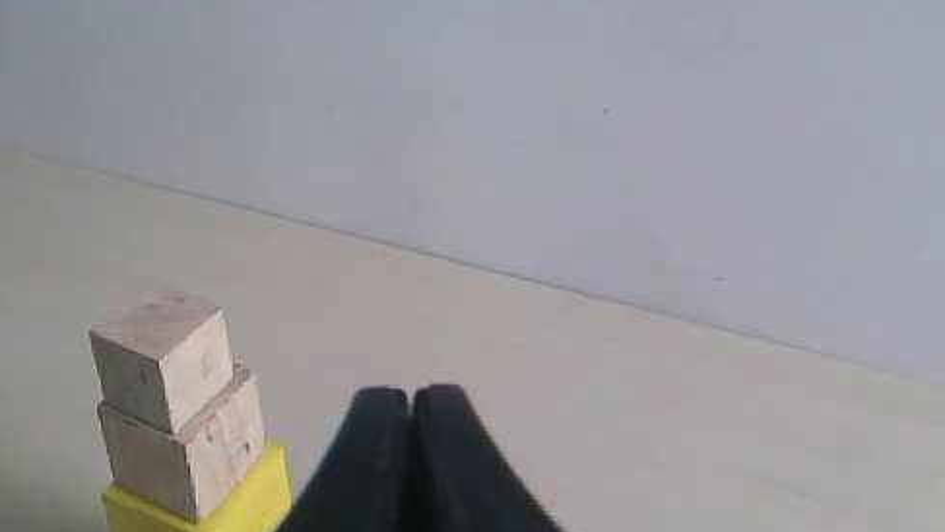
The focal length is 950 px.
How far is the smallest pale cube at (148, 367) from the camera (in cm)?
39.6
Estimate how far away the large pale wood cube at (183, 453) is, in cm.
41.0
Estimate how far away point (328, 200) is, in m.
0.864
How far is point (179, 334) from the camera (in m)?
0.387
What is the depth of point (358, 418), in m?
0.105
